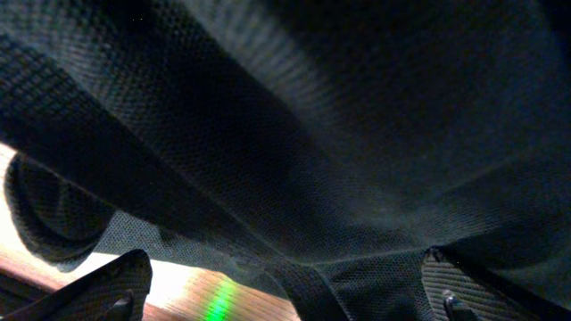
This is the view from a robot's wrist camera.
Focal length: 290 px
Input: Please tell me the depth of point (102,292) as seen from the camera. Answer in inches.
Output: 3in.
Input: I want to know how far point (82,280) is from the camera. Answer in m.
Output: 0.07m.
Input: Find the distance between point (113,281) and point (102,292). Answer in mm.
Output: 5mm.
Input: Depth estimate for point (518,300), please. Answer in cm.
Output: 6cm.
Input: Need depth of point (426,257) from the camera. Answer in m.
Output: 0.10m.
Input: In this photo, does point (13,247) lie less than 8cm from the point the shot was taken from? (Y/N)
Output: N.
